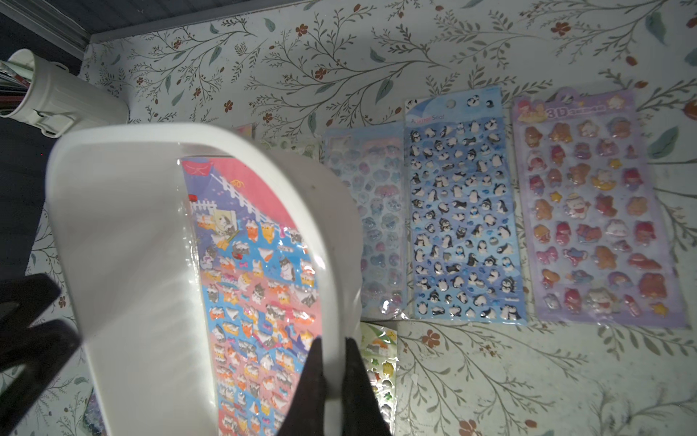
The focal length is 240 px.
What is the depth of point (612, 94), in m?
0.22
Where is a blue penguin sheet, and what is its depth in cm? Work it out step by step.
Location: (468, 279)
Endpoints: (446, 95), (471, 320)
Apparent size = √((471 - 446)² + (320 - 95)²) = 226 px
True size ≈ 21.8 cm
Distance = focal length · true size / apparent size = 240 · 21.8 / 226 = 23.2 cm
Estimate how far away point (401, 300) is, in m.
0.25
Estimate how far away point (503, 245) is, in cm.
23.2
